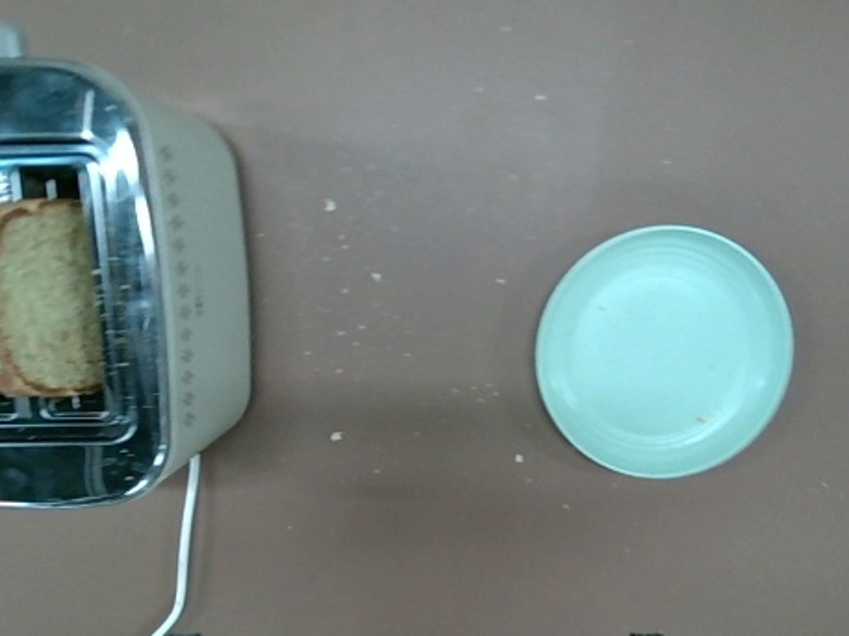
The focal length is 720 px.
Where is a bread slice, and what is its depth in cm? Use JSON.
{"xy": [23, 253], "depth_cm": 36.4}
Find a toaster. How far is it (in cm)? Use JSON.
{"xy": [6, 119], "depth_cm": 37.3}
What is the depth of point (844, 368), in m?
0.58
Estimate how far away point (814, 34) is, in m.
0.54
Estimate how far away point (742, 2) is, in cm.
53.2
